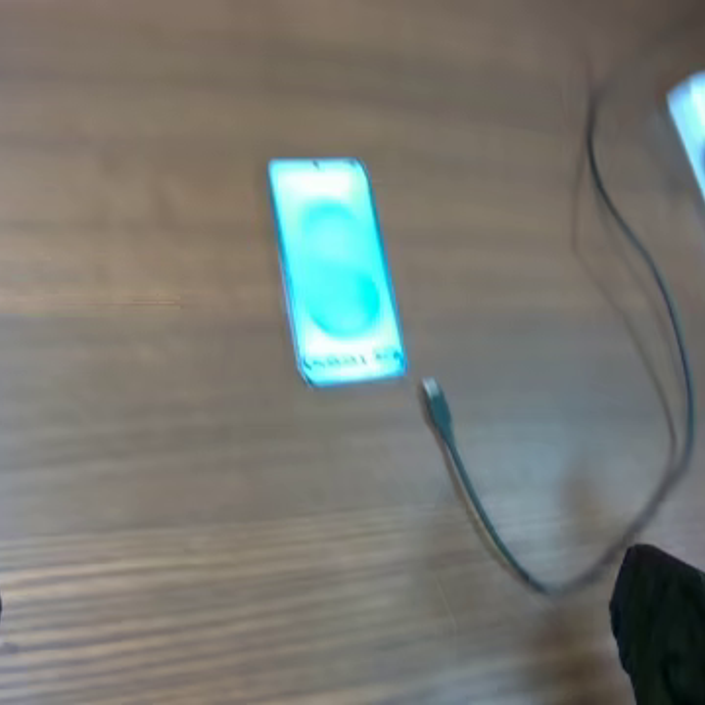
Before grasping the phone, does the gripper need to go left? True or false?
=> False.
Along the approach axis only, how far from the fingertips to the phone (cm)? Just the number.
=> 31.4
